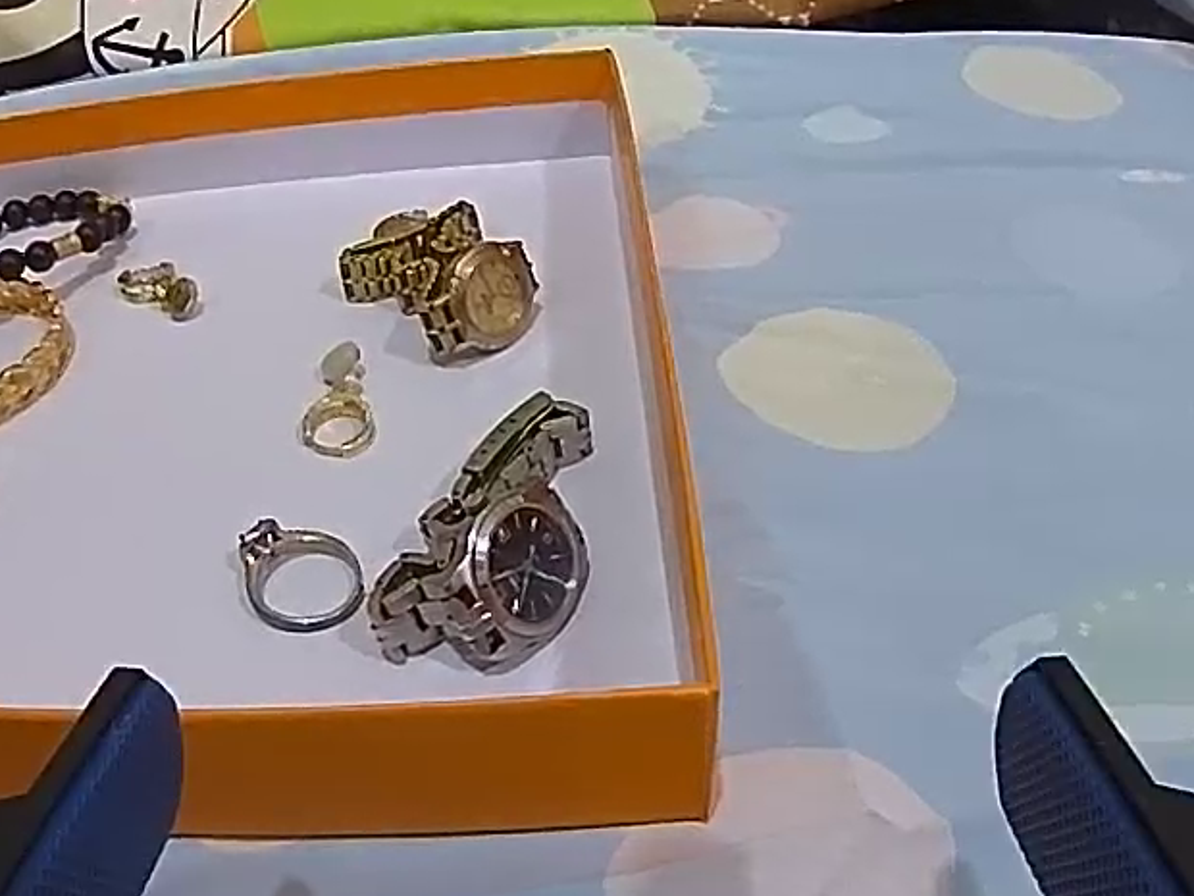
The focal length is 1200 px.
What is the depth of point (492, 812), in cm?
15.6
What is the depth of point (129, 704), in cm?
9.9
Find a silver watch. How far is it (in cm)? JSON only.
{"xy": [501, 559], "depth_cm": 18.7}
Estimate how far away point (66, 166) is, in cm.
31.2
